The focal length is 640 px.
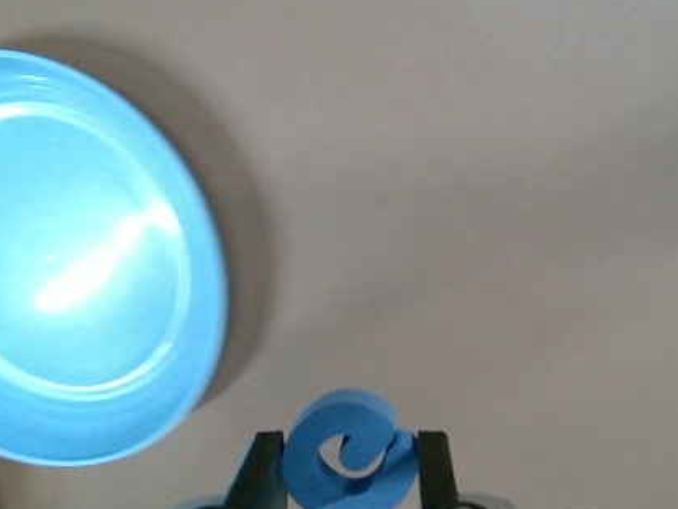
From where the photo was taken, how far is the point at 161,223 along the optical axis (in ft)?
0.948

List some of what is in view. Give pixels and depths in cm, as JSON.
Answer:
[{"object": "blue curled letter", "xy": [351, 459], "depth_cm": 14.9}]

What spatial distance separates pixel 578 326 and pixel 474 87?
0.112m

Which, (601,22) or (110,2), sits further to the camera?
(110,2)

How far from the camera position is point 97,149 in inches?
11.31

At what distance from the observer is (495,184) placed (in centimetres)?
25.9

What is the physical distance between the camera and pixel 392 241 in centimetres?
27.6

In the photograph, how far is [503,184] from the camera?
259 millimetres

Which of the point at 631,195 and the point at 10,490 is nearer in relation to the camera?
the point at 631,195

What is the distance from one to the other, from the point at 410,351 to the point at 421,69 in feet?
0.407

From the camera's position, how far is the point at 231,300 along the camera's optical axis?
301mm

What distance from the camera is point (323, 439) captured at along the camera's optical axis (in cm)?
14.9

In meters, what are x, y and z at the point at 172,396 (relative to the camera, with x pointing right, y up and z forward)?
(-0.076, -0.066, 0.302)

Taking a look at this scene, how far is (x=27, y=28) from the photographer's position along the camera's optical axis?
28.7 centimetres

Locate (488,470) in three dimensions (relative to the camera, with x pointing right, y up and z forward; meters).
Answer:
(0.071, -0.102, 0.296)

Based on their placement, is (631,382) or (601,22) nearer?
(601,22)

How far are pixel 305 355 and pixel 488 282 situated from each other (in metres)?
0.092

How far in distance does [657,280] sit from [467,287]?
7.9 centimetres
